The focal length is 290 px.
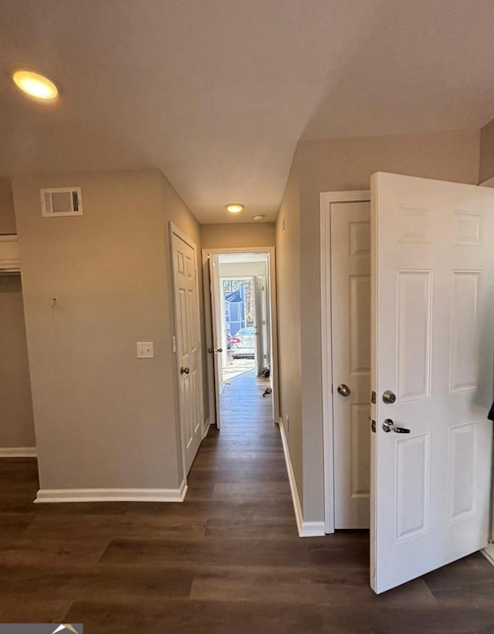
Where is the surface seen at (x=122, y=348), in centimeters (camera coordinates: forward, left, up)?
(210, 92, -24)

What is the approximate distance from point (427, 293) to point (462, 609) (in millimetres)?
1496

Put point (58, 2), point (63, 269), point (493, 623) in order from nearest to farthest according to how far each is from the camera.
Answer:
point (58, 2) → point (493, 623) → point (63, 269)

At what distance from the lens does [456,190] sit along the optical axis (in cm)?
145

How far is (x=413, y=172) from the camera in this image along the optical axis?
67.1 inches

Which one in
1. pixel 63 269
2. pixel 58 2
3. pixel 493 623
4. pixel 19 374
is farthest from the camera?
pixel 19 374

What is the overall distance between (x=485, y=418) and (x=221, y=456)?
7.00ft

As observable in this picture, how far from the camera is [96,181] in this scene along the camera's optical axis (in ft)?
6.70

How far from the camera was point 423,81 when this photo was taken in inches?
51.8

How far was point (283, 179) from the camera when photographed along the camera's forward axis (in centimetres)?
227

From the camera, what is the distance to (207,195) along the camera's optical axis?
8.43 ft

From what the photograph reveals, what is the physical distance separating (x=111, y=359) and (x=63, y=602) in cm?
133

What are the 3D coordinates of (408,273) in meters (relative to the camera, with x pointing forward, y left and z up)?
(1.37, -0.76, 0.21)

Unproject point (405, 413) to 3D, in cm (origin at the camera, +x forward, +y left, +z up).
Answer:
(139, -77, -47)

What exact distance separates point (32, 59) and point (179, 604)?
2.46m

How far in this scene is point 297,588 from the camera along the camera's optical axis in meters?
1.43

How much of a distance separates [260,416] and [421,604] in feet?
8.42

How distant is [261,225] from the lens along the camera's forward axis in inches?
139

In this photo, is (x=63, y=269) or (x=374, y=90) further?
(x=63, y=269)

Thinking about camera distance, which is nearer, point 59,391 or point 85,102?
point 85,102

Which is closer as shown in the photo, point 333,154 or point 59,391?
point 333,154

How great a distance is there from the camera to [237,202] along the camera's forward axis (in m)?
2.78

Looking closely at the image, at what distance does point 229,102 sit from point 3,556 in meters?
2.84
